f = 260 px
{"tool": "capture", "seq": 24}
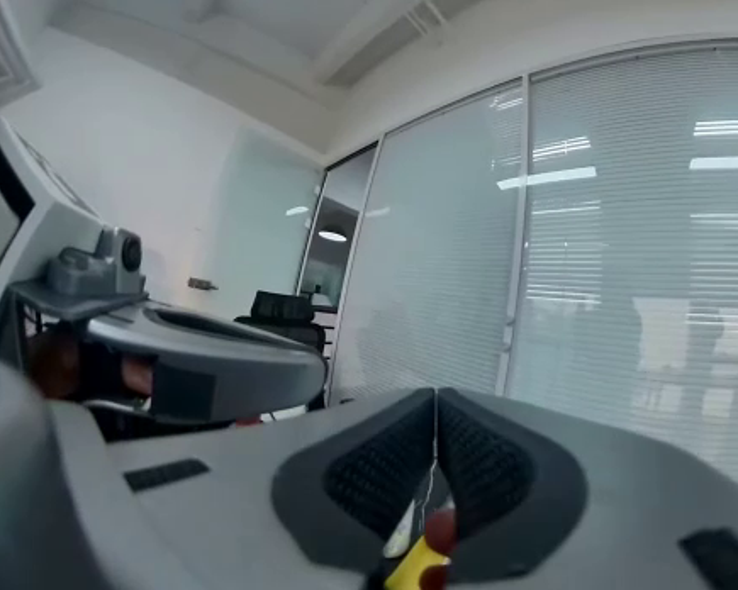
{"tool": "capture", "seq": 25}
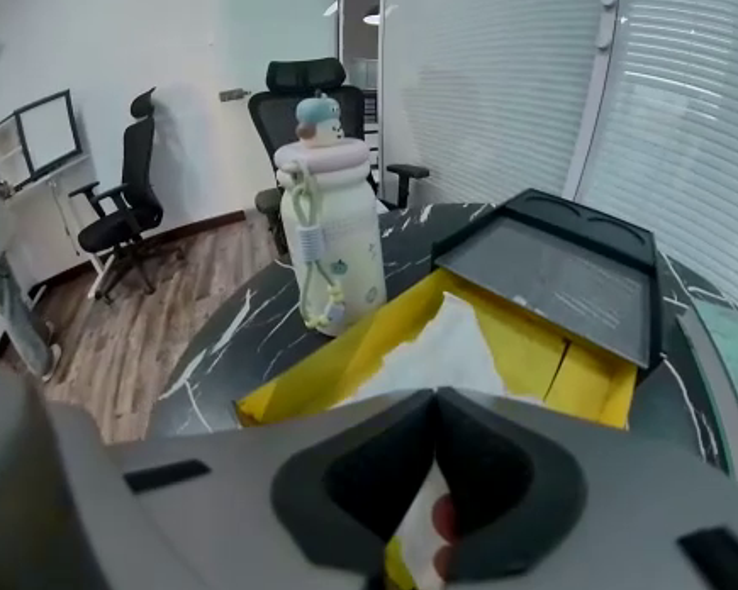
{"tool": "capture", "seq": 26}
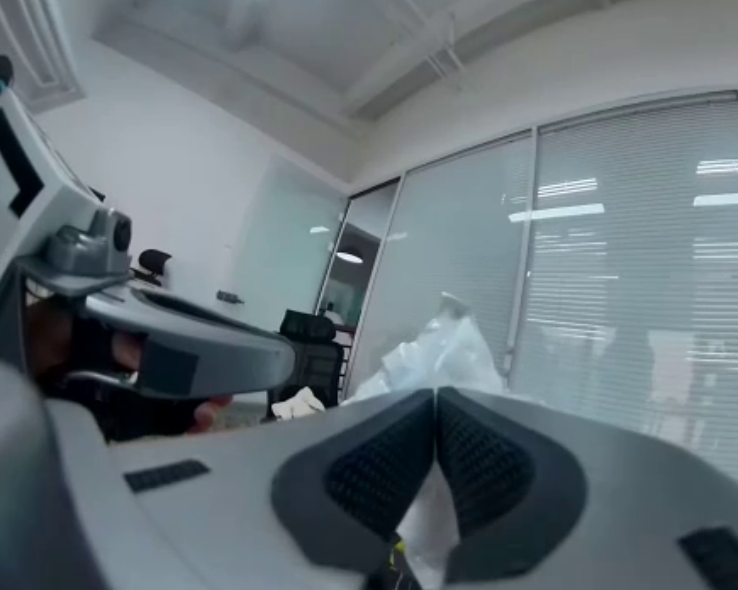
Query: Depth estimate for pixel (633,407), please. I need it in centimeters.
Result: 51.5 cm
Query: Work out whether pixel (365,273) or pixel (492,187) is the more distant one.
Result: pixel (365,273)
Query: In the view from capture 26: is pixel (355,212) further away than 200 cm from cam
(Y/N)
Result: Y
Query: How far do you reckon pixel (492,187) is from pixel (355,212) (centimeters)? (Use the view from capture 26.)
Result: 163.1 cm
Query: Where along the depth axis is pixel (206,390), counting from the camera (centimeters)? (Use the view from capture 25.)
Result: 21.9 cm
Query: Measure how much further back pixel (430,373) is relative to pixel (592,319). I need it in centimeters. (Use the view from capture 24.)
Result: 47.9 cm
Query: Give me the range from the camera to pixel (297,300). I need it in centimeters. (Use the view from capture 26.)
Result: 251.7 cm
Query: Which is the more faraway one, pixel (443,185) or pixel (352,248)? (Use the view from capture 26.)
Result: pixel (352,248)
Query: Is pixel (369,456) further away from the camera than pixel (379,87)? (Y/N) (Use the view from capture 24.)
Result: N
